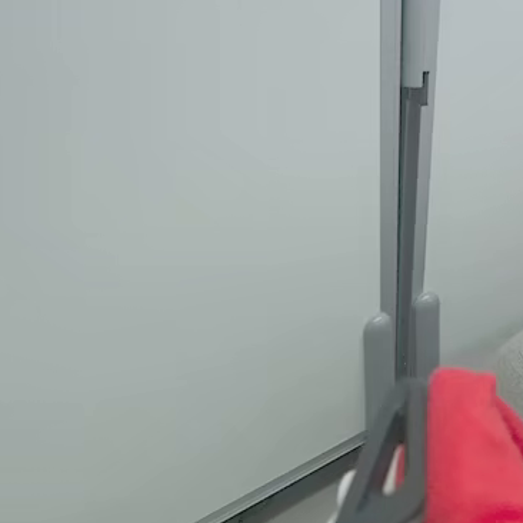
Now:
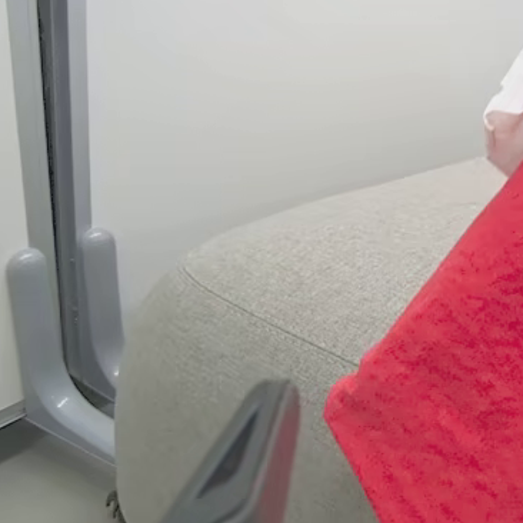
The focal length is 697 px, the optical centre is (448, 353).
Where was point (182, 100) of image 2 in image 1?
[498, 179]
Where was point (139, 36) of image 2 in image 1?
[470, 133]
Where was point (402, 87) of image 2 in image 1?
out of view
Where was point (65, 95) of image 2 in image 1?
[413, 189]
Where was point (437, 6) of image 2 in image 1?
out of view
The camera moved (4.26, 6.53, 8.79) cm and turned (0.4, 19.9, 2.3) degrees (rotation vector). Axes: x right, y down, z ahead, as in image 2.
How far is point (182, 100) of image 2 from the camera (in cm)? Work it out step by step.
Match in image 1: (498, 179)
Lens distortion: small
Corrected for the turn = (498, 179) rotated by (-0.4, -19.9, -2.3) degrees = (244, 181)
Parallax in y = 181 - 100 = 81 px
Pixels from centre = 181 - 353 = -172 px
Depth = (focal length * move down - pixels from centre * move ahead) / parallax = (697 * 6.53 - (-172) * 8.79) / 81 = (4551.41 - (-1511.88)) / 81 = 6063.29 / 81 = 74.9 cm
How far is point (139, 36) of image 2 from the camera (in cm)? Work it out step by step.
Match in image 1: (470, 133)
Lens distortion: too large to triangulate
Depth by eye: about 66.4 cm
